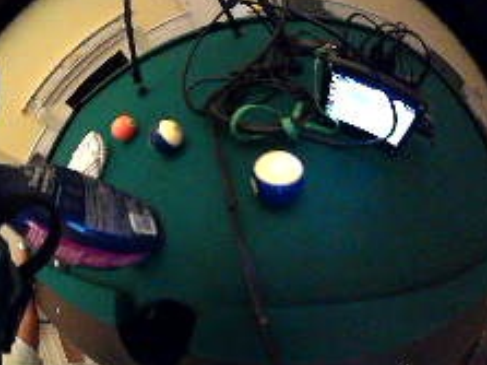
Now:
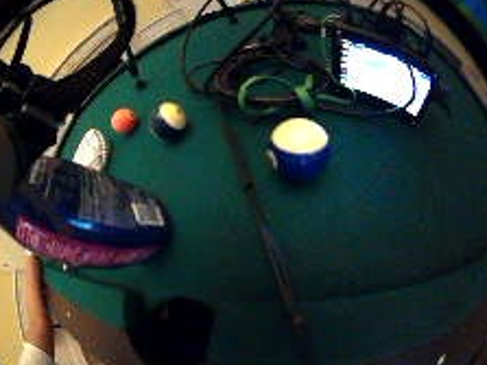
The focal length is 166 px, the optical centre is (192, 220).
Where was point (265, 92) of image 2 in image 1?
[254, 120]
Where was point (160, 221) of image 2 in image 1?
[153, 231]
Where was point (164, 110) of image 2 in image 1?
[163, 126]
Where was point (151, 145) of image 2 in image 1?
[148, 156]
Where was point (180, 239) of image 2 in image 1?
[169, 248]
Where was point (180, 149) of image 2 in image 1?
[175, 163]
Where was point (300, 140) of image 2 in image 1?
[278, 173]
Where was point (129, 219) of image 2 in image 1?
[127, 228]
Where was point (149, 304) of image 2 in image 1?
[138, 305]
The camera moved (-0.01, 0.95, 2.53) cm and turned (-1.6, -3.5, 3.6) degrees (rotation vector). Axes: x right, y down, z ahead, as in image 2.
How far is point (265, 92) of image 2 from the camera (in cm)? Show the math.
Same point in image 1: (254, 120)
Lens distortion: too large to triangulate
Estimated depth ≈ 19.6 cm
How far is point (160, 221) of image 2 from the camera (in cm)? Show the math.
Same point in image 1: (153, 231)
Lens distortion: small
With the camera's turn undone = (153, 231) rotated by (1.6, 3.5, -3.6) degrees = (164, 228)
Shift in y = 228 - 221 = 7 px, too small to triangulate
Estimated depth ≈ 20.2 cm
